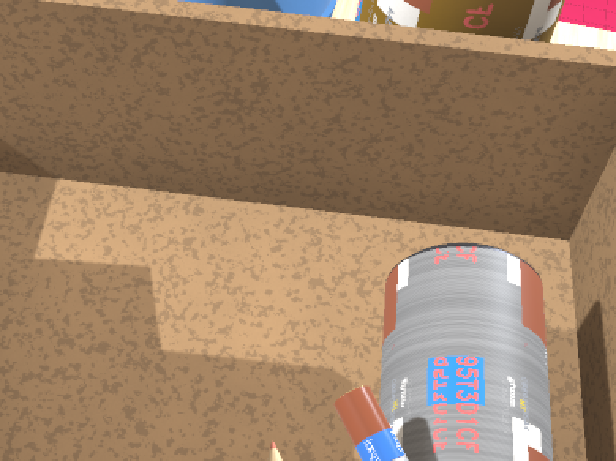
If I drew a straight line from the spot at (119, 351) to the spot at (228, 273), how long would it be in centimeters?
6.3 cm
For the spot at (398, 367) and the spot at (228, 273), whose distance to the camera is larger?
the spot at (228, 273)
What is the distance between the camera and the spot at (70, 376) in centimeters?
45.1 cm
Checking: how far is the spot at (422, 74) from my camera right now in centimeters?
43.4 cm
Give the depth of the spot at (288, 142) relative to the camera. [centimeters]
47.6 cm
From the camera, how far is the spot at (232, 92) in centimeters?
45.2 cm
